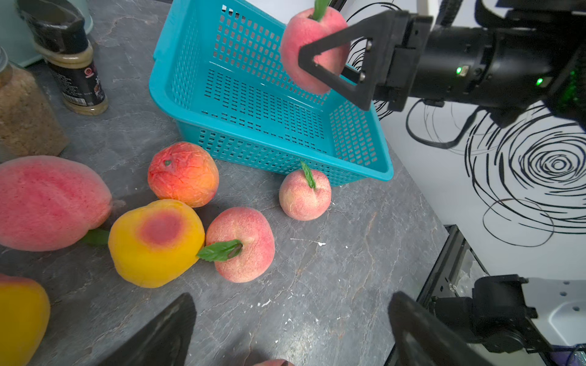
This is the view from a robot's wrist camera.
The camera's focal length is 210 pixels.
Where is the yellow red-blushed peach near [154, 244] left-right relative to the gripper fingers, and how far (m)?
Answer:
I'd say 0.11 m to the left.
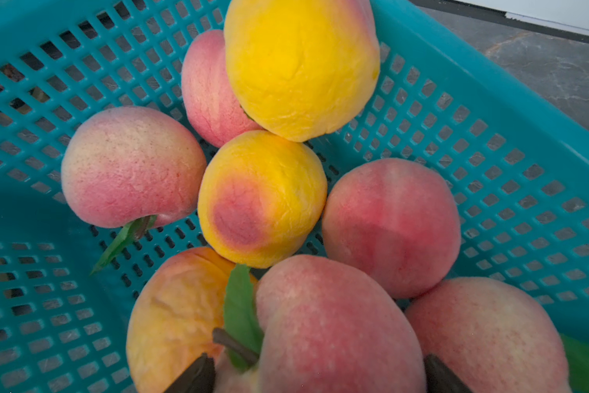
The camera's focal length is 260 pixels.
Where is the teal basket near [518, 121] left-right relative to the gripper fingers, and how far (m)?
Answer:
I'd say 0.09 m to the right.
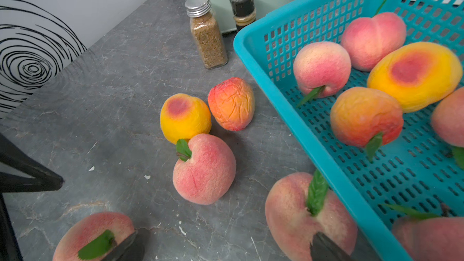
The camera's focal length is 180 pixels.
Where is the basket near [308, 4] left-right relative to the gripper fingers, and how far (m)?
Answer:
I'd say 0.11 m to the right.
